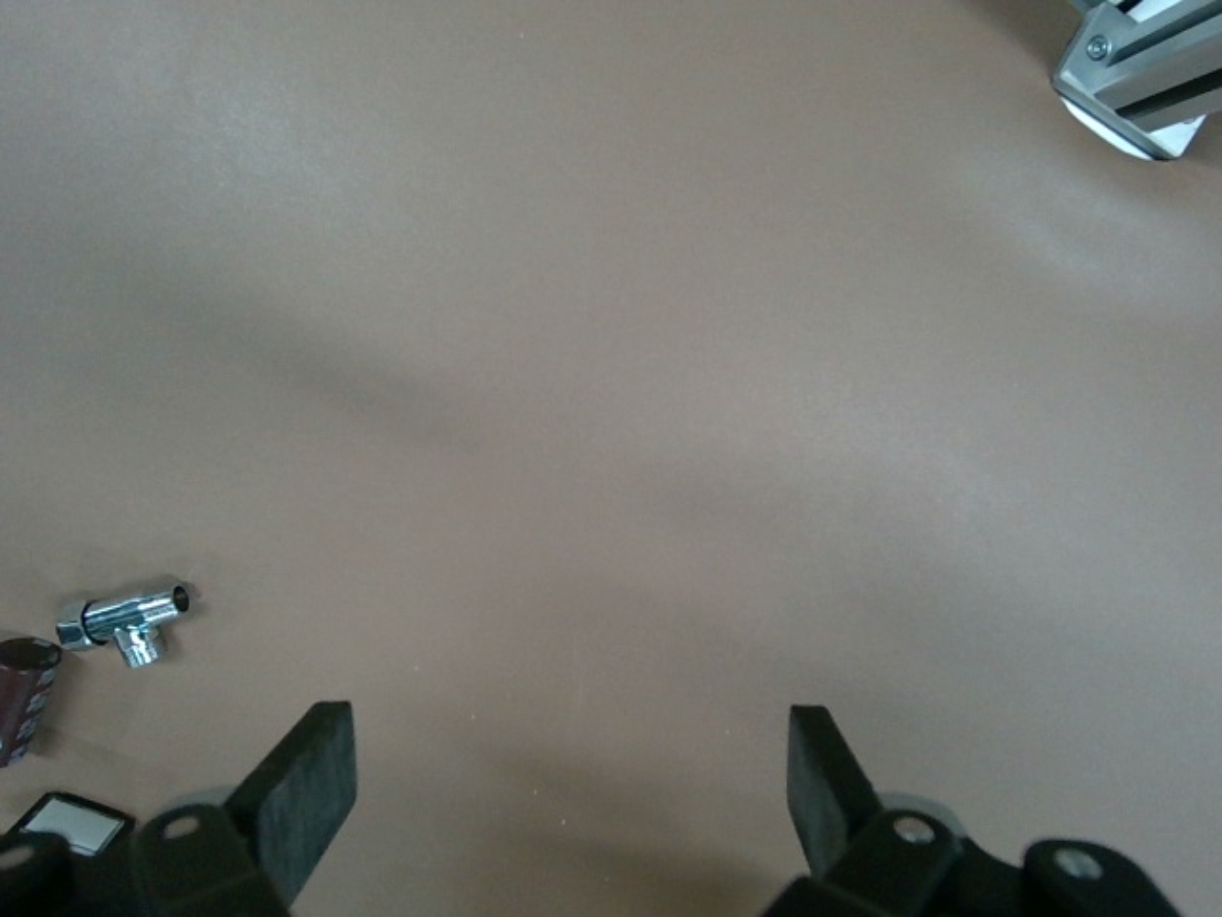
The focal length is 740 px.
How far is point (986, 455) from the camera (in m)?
0.413
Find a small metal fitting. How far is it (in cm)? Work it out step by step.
Position in the image: (125, 619)
Edges: (120, 596), (137, 665)
Size in pixels = √((137 − 120)² + (665 − 596)²) = 71 px
Real size ≈ 3.8 cm
Distance from the camera = focal length × real size / size in pixels = 740 × 3.8 / 71 = 39.6 cm
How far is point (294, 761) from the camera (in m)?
0.125
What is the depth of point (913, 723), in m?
0.442
